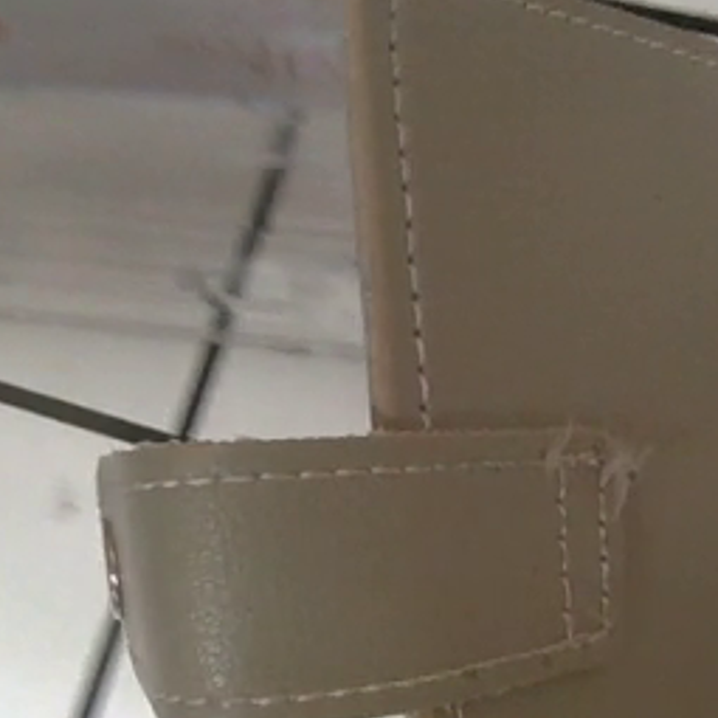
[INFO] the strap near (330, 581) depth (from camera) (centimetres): 8.5
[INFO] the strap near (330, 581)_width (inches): 0.8
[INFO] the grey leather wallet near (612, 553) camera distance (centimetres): 10.5
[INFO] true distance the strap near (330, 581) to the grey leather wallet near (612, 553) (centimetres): 3.2
